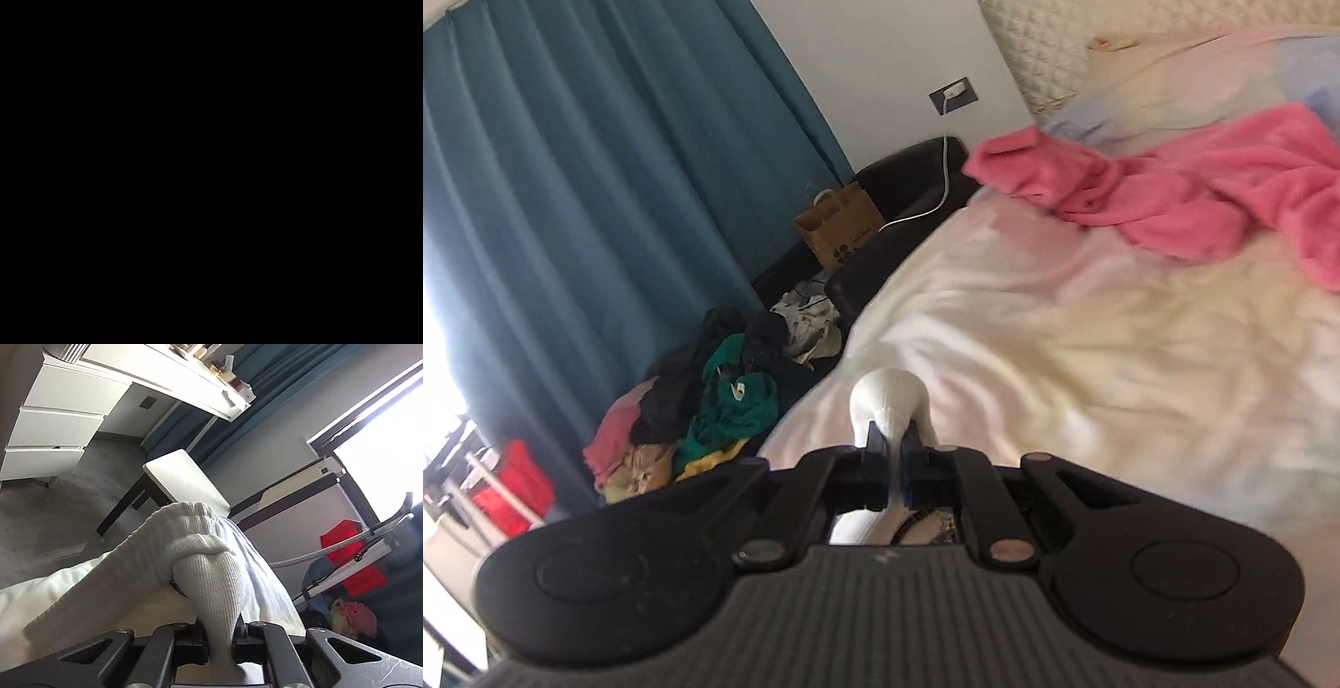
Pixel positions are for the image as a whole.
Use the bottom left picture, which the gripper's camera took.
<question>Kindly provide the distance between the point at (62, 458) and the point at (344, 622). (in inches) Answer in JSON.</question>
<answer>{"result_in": 61.7}</answer>
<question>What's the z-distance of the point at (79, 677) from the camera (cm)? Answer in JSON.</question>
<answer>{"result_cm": 5.7}</answer>
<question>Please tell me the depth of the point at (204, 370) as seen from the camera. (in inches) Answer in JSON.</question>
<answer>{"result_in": 45.2}</answer>
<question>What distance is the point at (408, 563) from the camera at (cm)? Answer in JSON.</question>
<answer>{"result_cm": 127.9}</answer>
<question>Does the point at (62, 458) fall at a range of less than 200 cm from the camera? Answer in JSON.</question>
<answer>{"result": true}</answer>
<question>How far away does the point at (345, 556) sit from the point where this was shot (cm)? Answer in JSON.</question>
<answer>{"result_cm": 109.7}</answer>
